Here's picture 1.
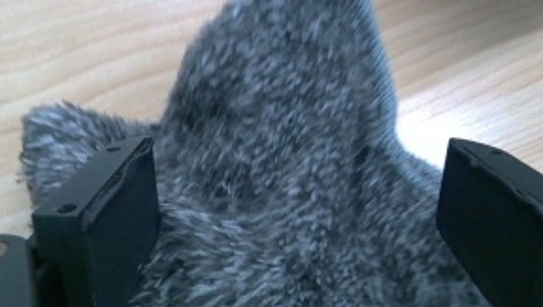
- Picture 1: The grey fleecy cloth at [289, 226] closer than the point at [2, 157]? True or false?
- true
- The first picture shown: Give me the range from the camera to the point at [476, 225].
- It's roughly 0.085 m from the lens.
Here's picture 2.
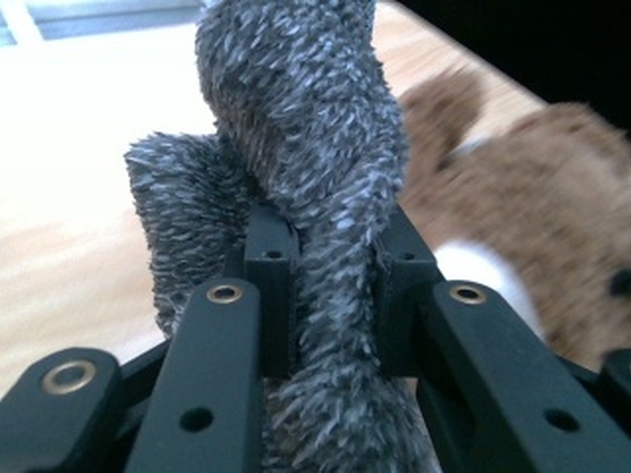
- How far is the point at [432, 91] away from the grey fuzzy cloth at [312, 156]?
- Close to 0.159 m.
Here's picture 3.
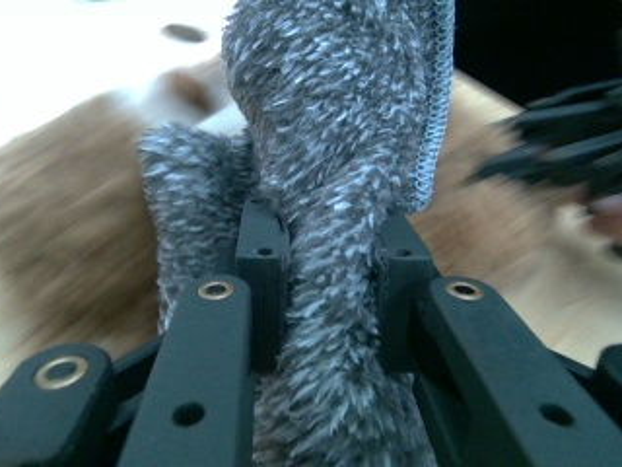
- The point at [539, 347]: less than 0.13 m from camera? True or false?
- true
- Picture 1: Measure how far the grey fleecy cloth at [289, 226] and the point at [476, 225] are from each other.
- ~0.041 m
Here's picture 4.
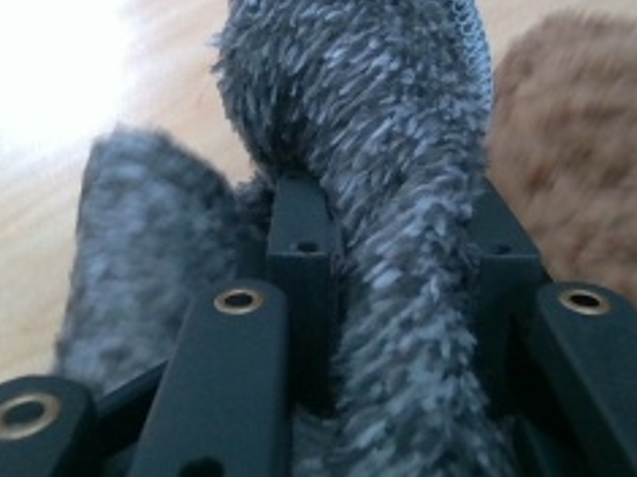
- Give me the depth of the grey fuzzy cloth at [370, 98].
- The grey fuzzy cloth at [370, 98] sits about 0.095 m away.
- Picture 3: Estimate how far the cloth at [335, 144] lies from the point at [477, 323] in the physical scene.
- Estimated: 0.050 m.
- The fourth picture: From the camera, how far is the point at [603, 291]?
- 0.077 m or so.
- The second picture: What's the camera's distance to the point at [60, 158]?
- Approximately 0.286 m.
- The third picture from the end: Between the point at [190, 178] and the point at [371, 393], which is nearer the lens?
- The point at [371, 393] is closer to the camera.
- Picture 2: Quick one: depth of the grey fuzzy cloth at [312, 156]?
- 0.097 m or so.
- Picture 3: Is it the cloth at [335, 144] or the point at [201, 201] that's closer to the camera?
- The cloth at [335, 144] is closer to the camera.
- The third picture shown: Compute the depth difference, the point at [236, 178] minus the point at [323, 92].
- 0.031 m farther.
